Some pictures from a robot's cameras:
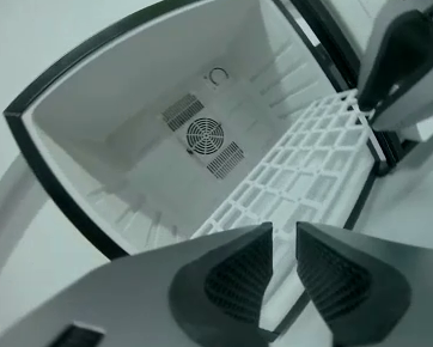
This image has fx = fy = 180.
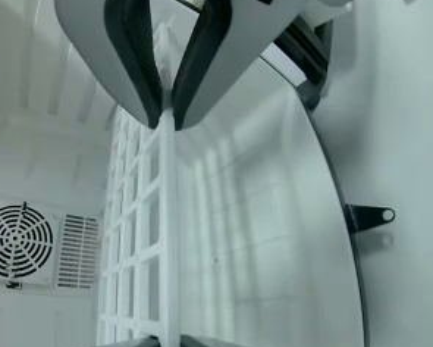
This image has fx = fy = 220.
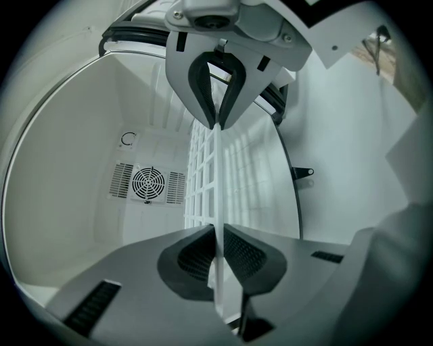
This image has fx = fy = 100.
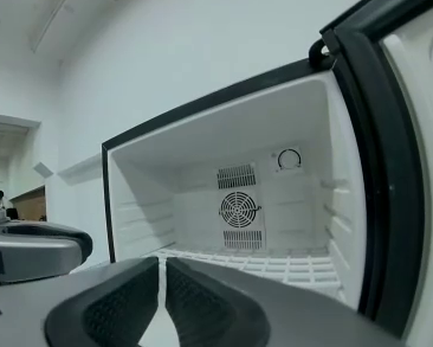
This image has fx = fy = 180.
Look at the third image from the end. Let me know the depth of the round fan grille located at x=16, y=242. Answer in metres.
About 0.162 metres.

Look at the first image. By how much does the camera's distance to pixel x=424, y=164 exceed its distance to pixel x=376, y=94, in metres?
About 0.120 metres.

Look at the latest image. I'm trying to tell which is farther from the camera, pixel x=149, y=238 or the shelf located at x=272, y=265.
Pixel x=149, y=238.

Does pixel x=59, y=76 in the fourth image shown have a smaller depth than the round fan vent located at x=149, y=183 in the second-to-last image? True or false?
False.

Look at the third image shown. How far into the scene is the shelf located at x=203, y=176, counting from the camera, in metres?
About 0.136 metres.

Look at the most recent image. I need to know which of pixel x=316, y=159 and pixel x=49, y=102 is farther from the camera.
Pixel x=49, y=102.

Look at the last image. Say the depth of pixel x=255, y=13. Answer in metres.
About 0.781 metres.

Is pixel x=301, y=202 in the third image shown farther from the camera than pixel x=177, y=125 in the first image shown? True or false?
False.

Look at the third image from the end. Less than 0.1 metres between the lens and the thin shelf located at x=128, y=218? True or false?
False.

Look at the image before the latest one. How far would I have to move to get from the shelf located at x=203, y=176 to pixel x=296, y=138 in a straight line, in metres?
About 0.269 metres.

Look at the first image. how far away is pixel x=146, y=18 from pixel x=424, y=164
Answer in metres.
About 0.546 metres.

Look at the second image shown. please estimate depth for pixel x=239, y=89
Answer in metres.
About 0.300 metres.

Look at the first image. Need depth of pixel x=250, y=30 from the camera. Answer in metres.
About 0.278 metres.

